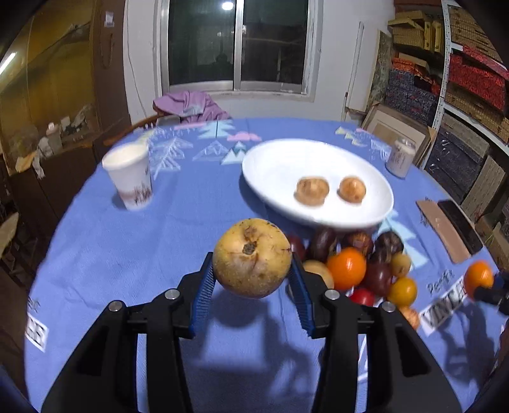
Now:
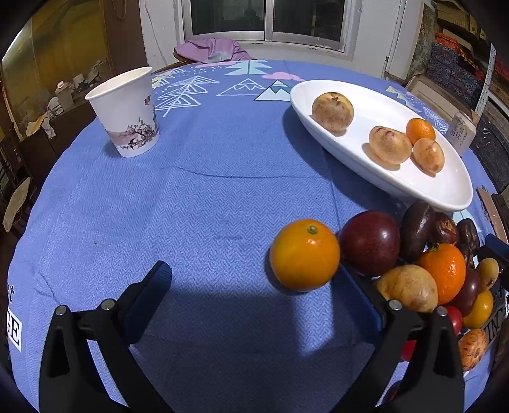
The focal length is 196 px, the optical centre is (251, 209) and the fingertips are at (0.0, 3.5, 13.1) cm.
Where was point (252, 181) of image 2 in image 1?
[217, 224]
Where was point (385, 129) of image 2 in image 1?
[305, 180]
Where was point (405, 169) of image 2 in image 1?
[328, 204]
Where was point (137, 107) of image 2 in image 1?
[140, 177]
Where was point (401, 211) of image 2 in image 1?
[314, 234]
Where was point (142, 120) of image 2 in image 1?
[143, 184]
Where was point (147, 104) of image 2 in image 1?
[146, 174]
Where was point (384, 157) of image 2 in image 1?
[307, 199]
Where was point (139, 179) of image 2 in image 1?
[144, 224]
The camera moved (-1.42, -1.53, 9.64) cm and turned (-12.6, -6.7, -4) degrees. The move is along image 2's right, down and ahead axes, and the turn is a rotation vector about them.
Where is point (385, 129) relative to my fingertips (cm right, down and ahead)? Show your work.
Same point in image 1: (305, 180)
Lens distortion: too large to triangulate
Estimated depth ≈ 14.0 cm
Right of the camera ≈ 12.5 cm
Down from the camera ≈ -7.5 cm
From the fingertips = (right, down, depth) - fingertips = (12.5, -7.5, 14.0) - (0.0, 3.5, 13.1) = (12.5, -11.0, 0.9) cm
Between the fingers? no
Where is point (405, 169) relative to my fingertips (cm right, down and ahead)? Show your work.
Same point in image 1: (328, 204)
Lens distortion: too large to triangulate
Estimated depth ≈ 15.9 cm
Right of the camera ≈ 16.5 cm
Down from the camera ≈ -4.3 cm
From the fingertips = (right, down, depth) - fingertips = (16.5, -4.3, 15.9) - (0.0, 3.5, 13.1) = (16.5, -7.8, 2.8) cm
Between the fingers? no
